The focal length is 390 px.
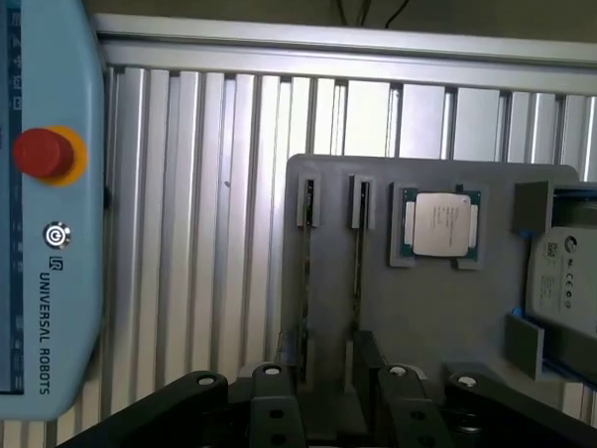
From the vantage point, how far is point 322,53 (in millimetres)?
284

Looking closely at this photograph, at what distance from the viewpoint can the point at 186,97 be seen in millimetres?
282

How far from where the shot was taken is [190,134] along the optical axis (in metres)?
0.28

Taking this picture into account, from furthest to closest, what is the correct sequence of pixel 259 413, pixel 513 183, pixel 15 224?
pixel 513 183 > pixel 15 224 > pixel 259 413

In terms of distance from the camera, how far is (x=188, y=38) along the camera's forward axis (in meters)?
0.28

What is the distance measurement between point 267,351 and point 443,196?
16.7 cm

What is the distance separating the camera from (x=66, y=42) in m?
0.24

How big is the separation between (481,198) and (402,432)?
22.2 cm

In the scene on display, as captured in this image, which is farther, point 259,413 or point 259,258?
point 259,258

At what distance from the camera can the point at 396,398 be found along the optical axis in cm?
9.4

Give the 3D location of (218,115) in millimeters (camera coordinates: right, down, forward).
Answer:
(-58, -79, 284)

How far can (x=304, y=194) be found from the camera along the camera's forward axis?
0.25 m

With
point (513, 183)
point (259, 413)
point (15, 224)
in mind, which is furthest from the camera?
point (513, 183)

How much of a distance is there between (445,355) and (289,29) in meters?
0.26

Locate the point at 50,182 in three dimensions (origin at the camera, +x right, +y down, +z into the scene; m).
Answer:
(-0.155, -0.026, 0.241)

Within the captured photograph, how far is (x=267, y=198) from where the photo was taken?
285 millimetres

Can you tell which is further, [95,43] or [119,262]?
[119,262]

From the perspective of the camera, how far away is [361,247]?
10.54 inches

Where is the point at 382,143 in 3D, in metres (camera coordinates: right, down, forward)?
(0.060, -0.058, 0.282)

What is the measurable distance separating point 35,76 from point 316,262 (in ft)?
0.71

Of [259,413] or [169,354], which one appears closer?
[259,413]

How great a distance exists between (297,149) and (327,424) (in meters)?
0.20

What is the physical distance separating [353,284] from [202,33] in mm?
210
